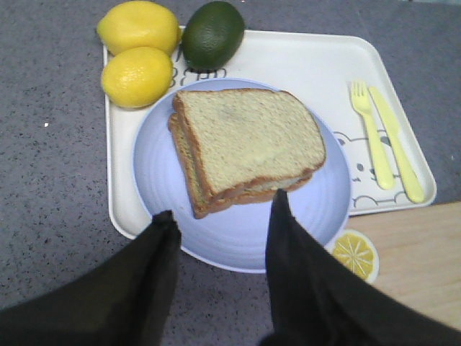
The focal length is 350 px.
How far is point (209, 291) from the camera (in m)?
0.33
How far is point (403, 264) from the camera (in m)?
0.37
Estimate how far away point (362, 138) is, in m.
0.45
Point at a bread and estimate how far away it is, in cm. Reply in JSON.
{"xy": [247, 143], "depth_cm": 32.3}
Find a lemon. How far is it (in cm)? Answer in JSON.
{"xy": [137, 77], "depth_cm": 34.7}
